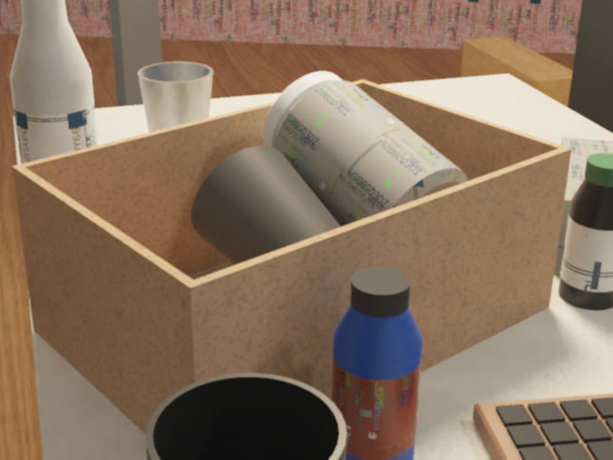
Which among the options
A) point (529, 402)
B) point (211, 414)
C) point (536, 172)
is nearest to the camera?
point (211, 414)

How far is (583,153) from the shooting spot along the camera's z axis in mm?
783

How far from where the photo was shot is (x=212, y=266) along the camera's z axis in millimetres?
724

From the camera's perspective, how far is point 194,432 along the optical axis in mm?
432

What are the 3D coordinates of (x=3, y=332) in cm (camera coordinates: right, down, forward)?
(-59.9, 20.3, 187.0)

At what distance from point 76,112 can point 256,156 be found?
177 mm

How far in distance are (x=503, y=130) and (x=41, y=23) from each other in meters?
0.336

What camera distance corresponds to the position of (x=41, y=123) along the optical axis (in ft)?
2.294

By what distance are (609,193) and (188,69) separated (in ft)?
1.429

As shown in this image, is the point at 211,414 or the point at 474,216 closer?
the point at 211,414

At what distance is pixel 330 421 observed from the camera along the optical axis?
412mm

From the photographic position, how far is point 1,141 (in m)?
2.841

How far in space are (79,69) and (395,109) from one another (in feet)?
0.790

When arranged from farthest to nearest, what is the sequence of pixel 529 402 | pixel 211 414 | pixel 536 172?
pixel 536 172, pixel 529 402, pixel 211 414

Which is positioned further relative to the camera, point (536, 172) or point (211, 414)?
point (536, 172)

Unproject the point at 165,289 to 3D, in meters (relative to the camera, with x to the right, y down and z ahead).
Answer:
(-0.071, 0.030, 0.476)

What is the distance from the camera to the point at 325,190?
2.024ft

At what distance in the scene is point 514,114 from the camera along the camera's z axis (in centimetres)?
106.7

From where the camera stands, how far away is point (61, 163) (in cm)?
60.9

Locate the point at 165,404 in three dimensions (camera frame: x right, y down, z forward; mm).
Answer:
(-61, 76, 411)

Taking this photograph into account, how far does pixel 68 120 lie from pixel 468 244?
0.311 meters

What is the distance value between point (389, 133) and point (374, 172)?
32 mm
